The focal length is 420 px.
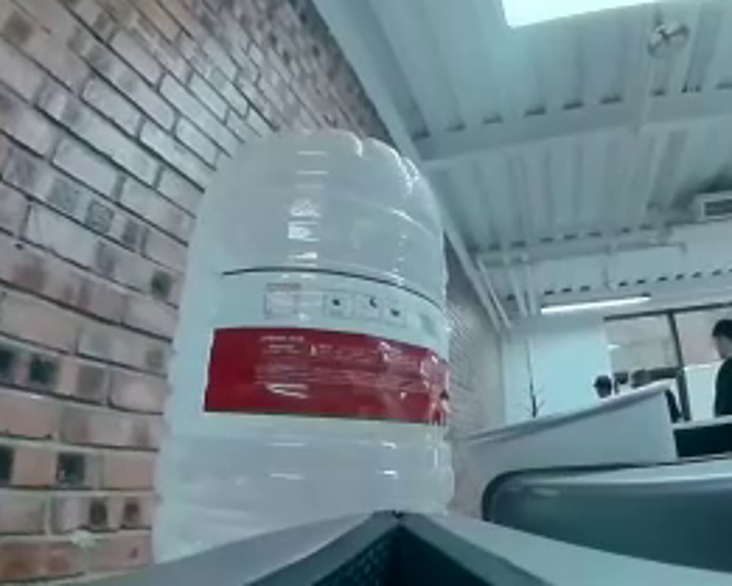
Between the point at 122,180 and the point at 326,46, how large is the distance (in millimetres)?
1096

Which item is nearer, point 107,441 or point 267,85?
point 107,441

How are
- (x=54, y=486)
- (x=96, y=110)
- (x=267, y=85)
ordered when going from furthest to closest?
1. (x=267, y=85)
2. (x=96, y=110)
3. (x=54, y=486)

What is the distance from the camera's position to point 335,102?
1.432 m

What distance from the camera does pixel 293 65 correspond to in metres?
1.181

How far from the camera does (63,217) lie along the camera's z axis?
53.3 cm

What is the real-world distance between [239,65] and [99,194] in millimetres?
544

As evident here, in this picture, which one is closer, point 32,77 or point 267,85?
point 32,77

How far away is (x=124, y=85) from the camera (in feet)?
2.097

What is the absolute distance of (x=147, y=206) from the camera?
2.217ft

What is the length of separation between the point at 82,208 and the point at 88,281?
0.107 meters

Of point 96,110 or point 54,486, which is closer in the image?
point 54,486

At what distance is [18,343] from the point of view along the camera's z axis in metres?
0.458

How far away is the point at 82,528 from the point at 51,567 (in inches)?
2.63

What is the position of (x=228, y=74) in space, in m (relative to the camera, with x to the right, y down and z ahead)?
(-0.325, -0.504, 0.904)

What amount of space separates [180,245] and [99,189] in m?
0.178

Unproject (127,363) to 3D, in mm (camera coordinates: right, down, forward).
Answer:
(-363, 107, 606)

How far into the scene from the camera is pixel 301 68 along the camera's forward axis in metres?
1.224

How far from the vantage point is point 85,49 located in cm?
56.6

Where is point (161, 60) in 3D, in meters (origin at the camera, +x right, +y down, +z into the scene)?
(-0.398, -0.440, 0.718)

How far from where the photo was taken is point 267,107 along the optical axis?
103.9 centimetres

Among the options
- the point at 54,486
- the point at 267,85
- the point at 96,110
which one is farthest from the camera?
the point at 267,85

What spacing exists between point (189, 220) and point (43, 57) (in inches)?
14.36
